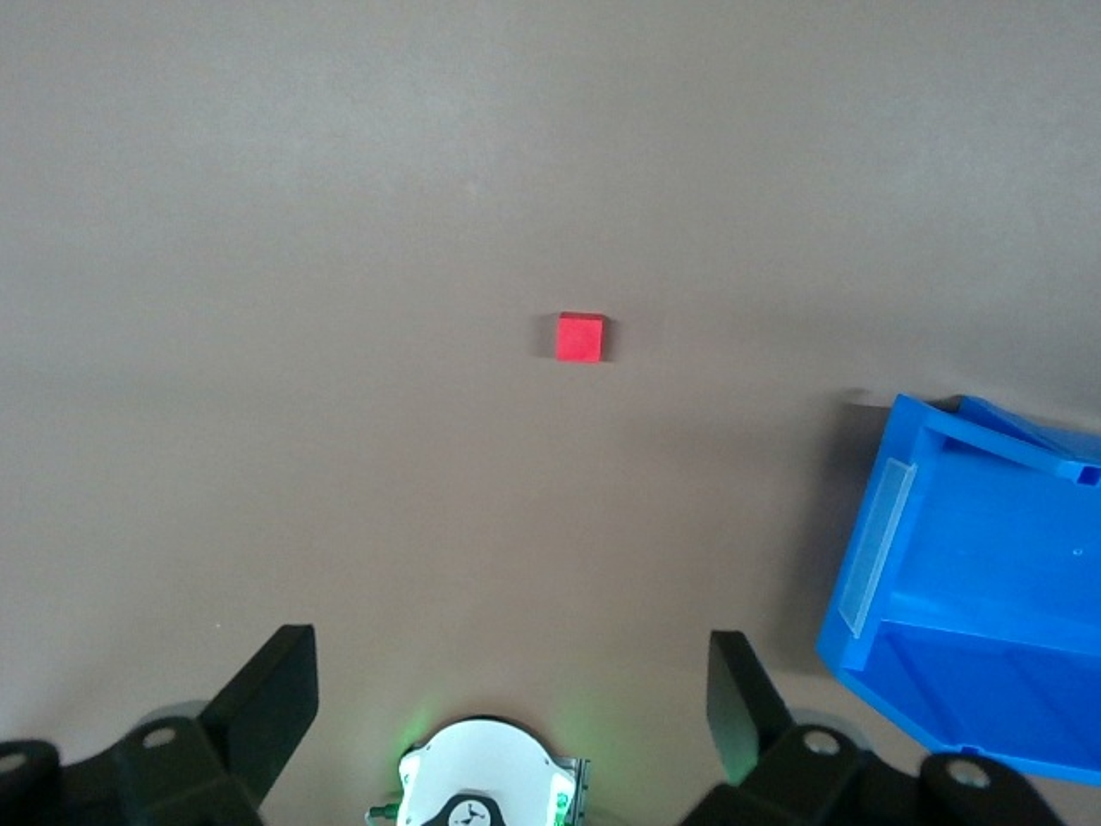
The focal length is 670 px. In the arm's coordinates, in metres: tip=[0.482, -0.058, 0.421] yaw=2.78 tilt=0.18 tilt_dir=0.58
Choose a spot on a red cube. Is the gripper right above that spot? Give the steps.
Red cube: pixel (578, 327)
Spot straight below the gripper: (594, 380)
Offset right in the picture ~ -0.011 m
Offset up in the picture ~ 0.047 m
Picture right, in the arm's axes = (cos(yaw), sin(yaw)) = (cos(2.78), sin(2.78)) = (-0.935, 0.354)
Picture up, in the arm's axes = (-sin(yaw), cos(yaw)) = (-0.354, -0.935)
Move = offset right * picture right + offset up * picture up = -0.011 * (-0.935, 0.354) + 0.047 * (-0.354, -0.935) = (-0.006, -0.048) m
New position = tip + move = (0.482, -0.058) + (-0.006, -0.048) = (0.476, -0.106) m
Distance to move = sqrt((-0.006)**2 + (-0.048)**2) = 0.048 m
Lined up (within 0.02 m)? 0.048 >= 0.02, so no
